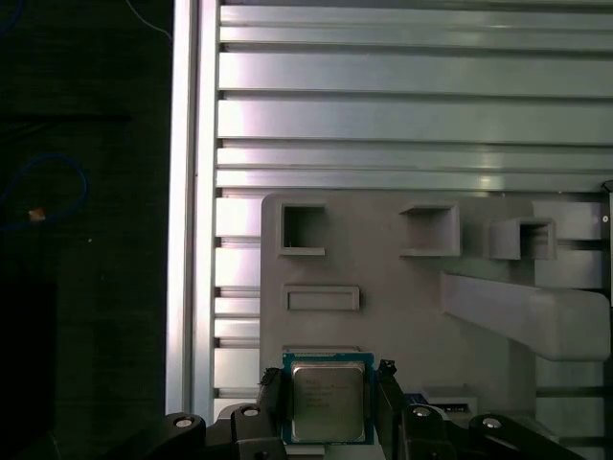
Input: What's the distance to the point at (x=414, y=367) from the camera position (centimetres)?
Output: Roughly 29.7 cm.
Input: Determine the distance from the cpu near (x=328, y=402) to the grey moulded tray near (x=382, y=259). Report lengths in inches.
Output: 6.5 in
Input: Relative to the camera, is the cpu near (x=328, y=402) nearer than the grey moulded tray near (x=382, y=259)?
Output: yes
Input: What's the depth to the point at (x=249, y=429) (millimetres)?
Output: 99 mm or so.
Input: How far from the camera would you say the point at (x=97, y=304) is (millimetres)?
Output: Roughly 1147 mm from the viewpoint.
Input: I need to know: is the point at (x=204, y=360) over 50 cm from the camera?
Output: no
